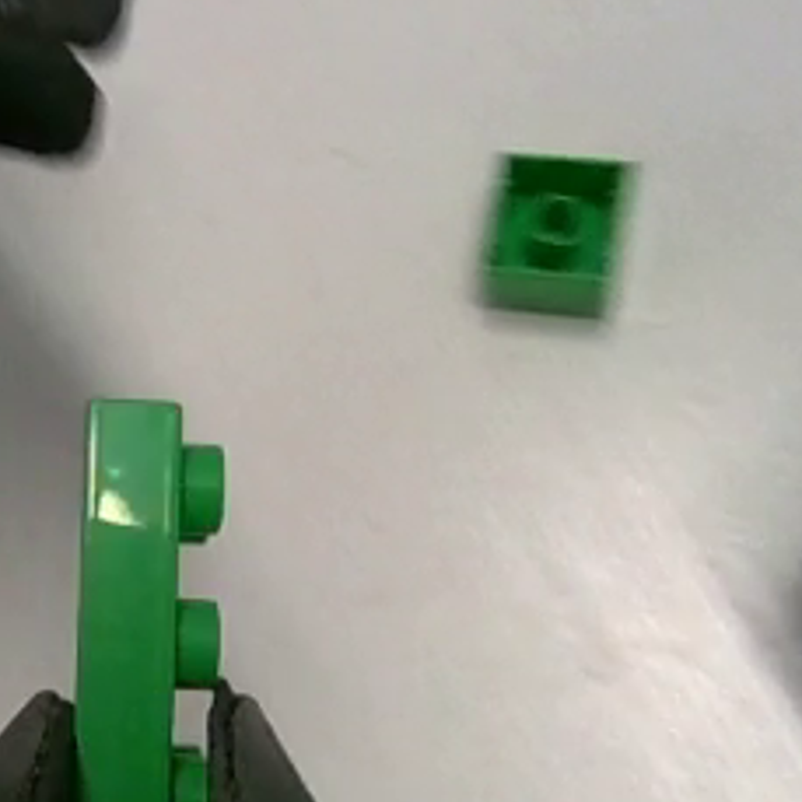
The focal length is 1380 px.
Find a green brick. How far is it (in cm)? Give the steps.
Location: (548, 264)
Opposite edges: (543, 310), (568, 158)
Size in pixels = sqrt((568 - 543)**2 + (310 - 158)**2) = 154 px
Physical size ~ 3.7 cm
Depth = focal length * physical size / size in pixels = 1380 * 3.7 / 154 = 33.2 cm
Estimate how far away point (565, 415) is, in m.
0.339
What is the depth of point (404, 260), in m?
0.359
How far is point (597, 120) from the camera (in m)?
0.355
